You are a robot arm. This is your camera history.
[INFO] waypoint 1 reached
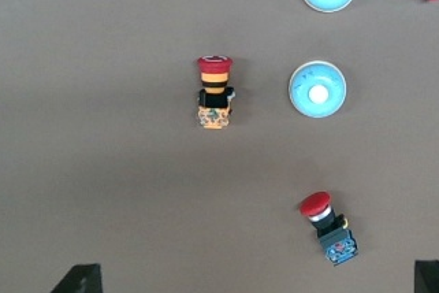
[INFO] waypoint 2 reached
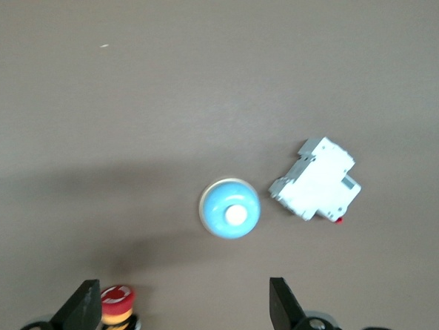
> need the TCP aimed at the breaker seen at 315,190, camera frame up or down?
Up
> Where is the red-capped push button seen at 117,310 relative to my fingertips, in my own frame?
7.4 cm to the left, then 8.5 cm down, then 11.1 cm forward
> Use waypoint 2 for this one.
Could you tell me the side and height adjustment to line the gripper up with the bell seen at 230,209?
3.8 cm to the right, then 1.8 cm up
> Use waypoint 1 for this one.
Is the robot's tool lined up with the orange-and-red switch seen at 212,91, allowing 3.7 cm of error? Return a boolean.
False
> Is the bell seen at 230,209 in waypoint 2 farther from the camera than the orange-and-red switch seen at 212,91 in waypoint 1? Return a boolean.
False
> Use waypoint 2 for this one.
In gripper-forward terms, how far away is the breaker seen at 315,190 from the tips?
12.6 cm
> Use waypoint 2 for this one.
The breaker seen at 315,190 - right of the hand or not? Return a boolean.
True
